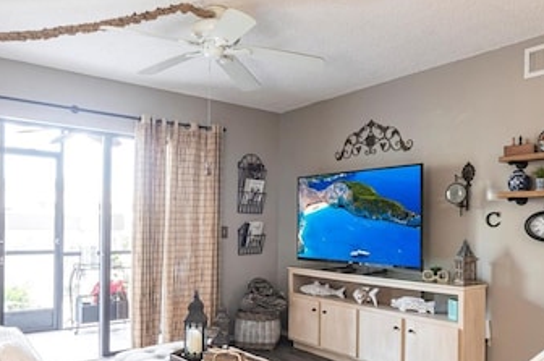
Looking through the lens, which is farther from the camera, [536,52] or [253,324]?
[253,324]

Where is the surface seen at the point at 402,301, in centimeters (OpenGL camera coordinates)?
(105, -100, -370)

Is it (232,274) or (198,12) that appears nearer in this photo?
(198,12)

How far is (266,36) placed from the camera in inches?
132

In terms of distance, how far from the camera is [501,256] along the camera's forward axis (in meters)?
3.43

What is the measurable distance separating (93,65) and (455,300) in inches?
137

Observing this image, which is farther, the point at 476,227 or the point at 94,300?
the point at 94,300

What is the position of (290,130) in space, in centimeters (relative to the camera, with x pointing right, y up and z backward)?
(20, 56, -540)

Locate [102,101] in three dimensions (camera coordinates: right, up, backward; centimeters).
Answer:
(-157, 71, -428)

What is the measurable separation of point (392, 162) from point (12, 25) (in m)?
3.18

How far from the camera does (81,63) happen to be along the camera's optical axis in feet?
12.9

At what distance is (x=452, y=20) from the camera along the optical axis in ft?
10.2

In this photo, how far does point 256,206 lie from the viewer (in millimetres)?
5230

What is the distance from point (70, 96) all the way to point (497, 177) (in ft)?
11.8

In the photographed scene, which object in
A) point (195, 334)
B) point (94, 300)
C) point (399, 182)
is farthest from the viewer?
point (94, 300)

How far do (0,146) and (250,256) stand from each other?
2.67 meters

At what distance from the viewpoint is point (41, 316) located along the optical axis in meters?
4.61

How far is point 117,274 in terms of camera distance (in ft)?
14.5

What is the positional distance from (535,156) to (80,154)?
3836mm

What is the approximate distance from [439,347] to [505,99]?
1882 mm

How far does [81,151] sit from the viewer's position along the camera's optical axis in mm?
4429

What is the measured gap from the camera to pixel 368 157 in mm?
4502

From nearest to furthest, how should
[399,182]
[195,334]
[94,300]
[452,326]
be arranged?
[195,334] → [452,326] → [399,182] → [94,300]
